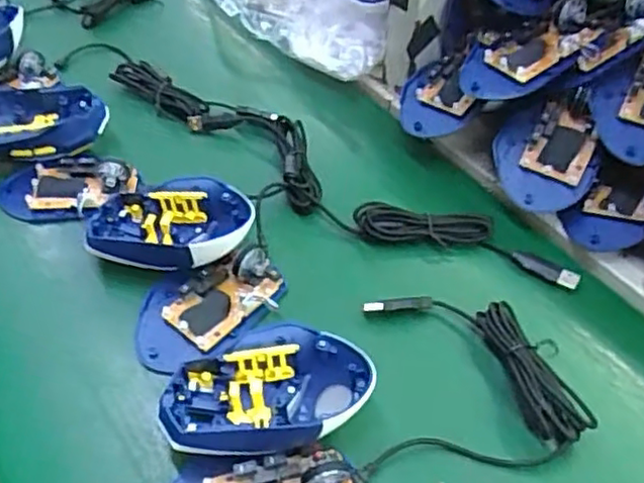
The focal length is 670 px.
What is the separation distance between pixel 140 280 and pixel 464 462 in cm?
24.9

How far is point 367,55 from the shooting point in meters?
0.581

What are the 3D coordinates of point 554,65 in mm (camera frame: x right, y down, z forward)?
(166, -126, 485)

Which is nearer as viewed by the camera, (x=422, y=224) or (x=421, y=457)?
(x=421, y=457)

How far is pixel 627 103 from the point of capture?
18.67 inches

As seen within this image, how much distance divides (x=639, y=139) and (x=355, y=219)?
0.206 meters

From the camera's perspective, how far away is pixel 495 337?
16.94 inches

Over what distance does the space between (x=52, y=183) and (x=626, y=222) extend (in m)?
0.430

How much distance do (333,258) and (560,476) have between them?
20.8 cm

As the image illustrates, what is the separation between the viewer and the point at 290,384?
406 millimetres

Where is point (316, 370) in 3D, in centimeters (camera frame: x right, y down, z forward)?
(-0.3, 7.9, 40.8)

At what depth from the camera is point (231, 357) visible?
0.396 m

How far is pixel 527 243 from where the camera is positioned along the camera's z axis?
1.607 ft

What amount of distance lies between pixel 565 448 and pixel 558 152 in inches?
8.54

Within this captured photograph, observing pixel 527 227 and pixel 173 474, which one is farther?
pixel 527 227

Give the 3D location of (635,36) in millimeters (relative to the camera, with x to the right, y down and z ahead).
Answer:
(222, -145, 481)

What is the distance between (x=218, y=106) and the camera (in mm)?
585

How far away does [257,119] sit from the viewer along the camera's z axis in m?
0.577

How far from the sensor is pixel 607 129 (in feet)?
1.604

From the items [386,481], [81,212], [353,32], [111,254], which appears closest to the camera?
[386,481]

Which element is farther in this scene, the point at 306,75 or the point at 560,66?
the point at 306,75

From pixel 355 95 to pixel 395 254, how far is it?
0.636 feet

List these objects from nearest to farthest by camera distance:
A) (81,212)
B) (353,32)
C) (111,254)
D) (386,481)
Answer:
1. (386,481)
2. (111,254)
3. (81,212)
4. (353,32)
